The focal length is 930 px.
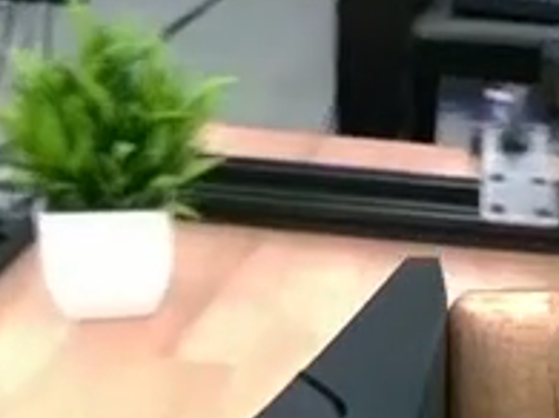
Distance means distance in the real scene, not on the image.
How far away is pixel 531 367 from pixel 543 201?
547 millimetres

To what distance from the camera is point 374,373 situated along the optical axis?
0.076 m

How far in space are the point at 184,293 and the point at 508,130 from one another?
0.303 meters

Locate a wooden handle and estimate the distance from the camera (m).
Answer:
(523, 410), 0.085 m

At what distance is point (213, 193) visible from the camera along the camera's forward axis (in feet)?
2.092

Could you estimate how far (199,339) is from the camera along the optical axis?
1.672 ft

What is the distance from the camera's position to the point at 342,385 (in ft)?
0.244

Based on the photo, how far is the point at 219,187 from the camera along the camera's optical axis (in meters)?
0.647

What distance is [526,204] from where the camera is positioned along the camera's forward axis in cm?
60.6

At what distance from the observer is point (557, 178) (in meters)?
0.636

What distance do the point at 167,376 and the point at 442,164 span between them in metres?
0.315

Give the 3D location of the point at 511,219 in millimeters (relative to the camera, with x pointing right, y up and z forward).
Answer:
(151, -7, 591)

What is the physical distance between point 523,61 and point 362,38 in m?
0.164

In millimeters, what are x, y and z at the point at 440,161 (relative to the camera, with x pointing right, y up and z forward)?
(127, 37, 717)

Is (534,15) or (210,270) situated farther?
(534,15)

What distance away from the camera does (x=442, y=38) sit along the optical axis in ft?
2.892
